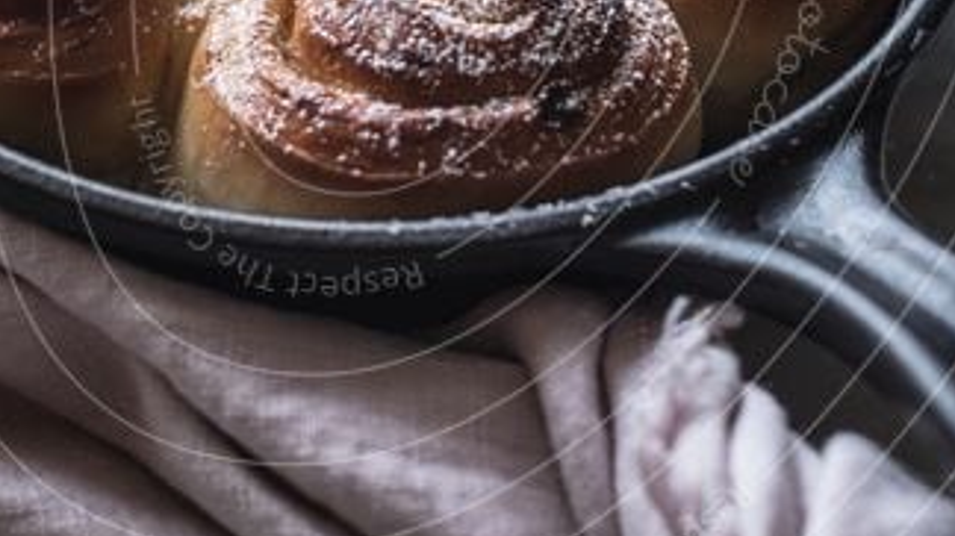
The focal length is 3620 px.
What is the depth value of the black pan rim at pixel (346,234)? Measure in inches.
20.8 inches
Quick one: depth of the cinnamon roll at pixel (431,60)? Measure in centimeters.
55.4 centimeters
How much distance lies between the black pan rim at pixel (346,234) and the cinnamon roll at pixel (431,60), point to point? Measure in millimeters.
38 millimeters
